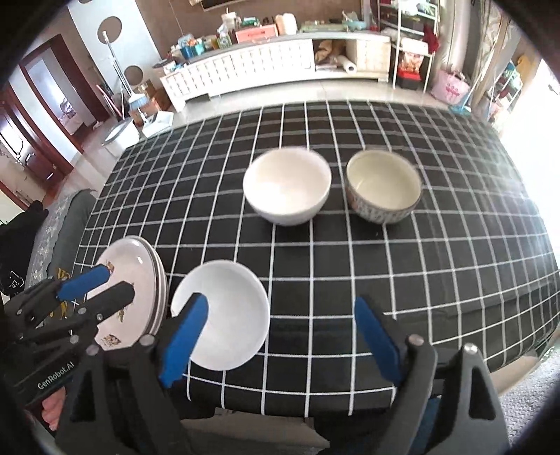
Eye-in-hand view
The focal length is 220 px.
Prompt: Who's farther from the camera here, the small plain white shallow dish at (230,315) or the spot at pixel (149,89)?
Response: the spot at pixel (149,89)

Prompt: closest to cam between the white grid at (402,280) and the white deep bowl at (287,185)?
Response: the white grid

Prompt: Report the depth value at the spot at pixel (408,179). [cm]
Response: ~23.9 cm

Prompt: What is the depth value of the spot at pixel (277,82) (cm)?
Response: ~130.4 cm

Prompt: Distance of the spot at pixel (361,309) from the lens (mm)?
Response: ~101 mm

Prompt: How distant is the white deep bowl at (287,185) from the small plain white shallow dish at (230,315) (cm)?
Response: ~19.0 cm

